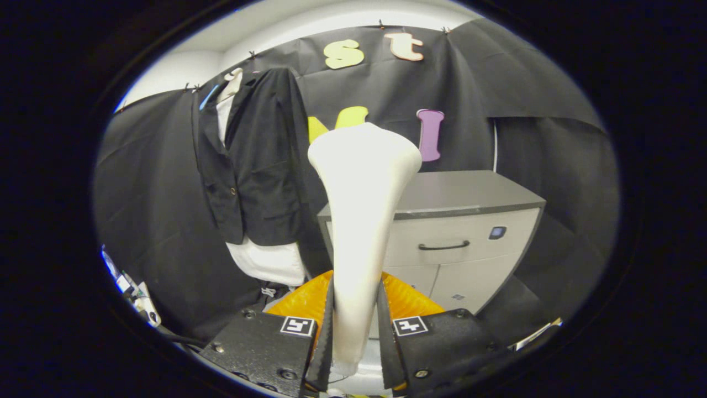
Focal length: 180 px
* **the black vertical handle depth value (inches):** not in the image
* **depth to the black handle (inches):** 13.3
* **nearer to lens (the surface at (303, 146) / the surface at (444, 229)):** surface at (444, 229)
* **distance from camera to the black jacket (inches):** 16.3
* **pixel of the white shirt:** (268, 262)
